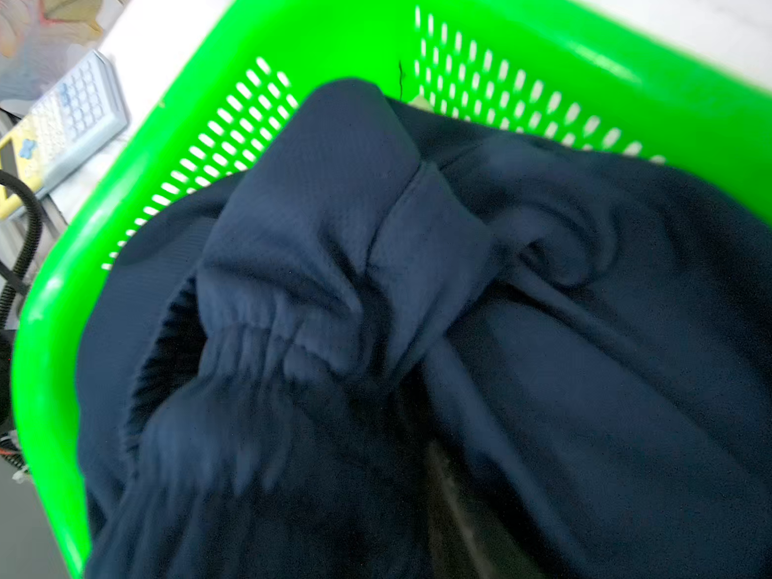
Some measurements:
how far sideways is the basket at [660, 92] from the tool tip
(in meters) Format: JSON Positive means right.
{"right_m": 0.085}
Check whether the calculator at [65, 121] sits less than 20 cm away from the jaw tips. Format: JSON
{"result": false}
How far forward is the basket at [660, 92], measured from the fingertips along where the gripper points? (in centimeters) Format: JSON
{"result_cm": 4.2}
